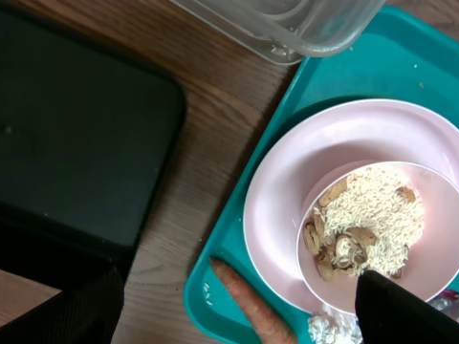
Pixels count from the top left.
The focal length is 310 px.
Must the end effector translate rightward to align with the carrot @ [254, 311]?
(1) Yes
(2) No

(1)

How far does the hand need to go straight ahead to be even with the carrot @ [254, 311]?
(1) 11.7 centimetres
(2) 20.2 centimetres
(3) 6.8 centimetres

(1)

